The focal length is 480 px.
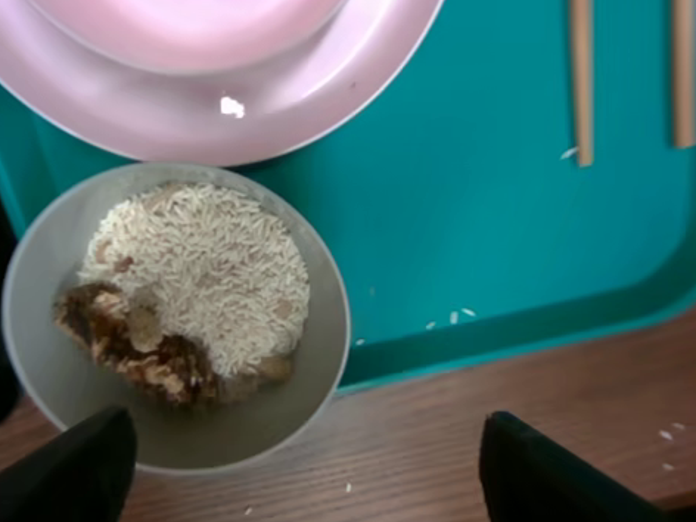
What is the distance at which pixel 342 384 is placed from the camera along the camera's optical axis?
0.219 m

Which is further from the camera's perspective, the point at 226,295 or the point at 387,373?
the point at 387,373

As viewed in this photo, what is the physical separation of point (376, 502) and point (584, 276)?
6.23 inches

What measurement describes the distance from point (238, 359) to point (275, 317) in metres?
0.024

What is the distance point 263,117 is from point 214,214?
4.3 cm

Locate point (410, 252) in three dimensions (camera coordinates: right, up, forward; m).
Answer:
(0.028, 0.004, 0.218)

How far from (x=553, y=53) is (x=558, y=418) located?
7.06 inches

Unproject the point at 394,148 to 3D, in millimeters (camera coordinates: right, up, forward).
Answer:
(19, 47, 204)

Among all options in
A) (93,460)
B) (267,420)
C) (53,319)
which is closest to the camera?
(93,460)

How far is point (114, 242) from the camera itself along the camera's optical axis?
0.598ft

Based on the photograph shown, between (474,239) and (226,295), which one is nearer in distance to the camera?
(226,295)

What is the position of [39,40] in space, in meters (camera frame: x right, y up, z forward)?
(-0.110, 0.078, 0.160)

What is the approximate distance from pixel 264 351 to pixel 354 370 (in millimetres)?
44

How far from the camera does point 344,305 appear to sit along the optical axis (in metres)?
0.177

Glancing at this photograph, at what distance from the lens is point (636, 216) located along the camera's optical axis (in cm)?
22.9

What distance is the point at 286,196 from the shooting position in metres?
0.203

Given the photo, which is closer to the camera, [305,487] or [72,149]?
[72,149]

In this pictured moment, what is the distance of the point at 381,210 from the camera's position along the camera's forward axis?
0.691 ft

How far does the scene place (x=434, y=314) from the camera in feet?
0.751

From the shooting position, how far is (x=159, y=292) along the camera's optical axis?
0.187m

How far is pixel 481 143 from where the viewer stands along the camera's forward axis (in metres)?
0.208

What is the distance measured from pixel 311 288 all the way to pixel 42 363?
104 millimetres

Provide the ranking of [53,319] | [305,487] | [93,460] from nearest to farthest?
[93,460] → [53,319] → [305,487]
